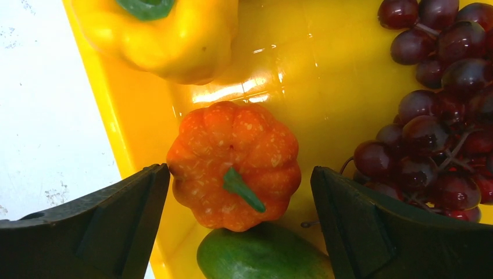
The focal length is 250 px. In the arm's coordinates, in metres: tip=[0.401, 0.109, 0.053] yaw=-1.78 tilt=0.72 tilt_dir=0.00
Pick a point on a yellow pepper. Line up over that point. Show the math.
Yellow pepper: pixel (170, 36)
Spot straight below the gripper: (239, 170)
Gap right in the image ~ -0.023 m
Gap up in the image ~ 0.068 m
Image right, in the arm's axes = (cos(yaw), sin(yaw)) = (cos(-1.78), sin(-1.78)) = (-0.208, -0.978)
Image up, in the arm's axes = (-sin(yaw), cos(yaw)) = (0.978, -0.208)
Move = gap right * image right + gap up * image up = -0.023 * (-0.208, -0.978) + 0.068 * (0.978, -0.208) = (0.071, 0.008) m
Target = tip + move = (0.401, 0.109) + (0.071, 0.008) = (0.472, 0.117) m
Distance to move = sqrt(0.071**2 + 0.008**2) = 0.071 m
Lined up to begin with (within 0.02 m)? 0.071 >= 0.02, so no
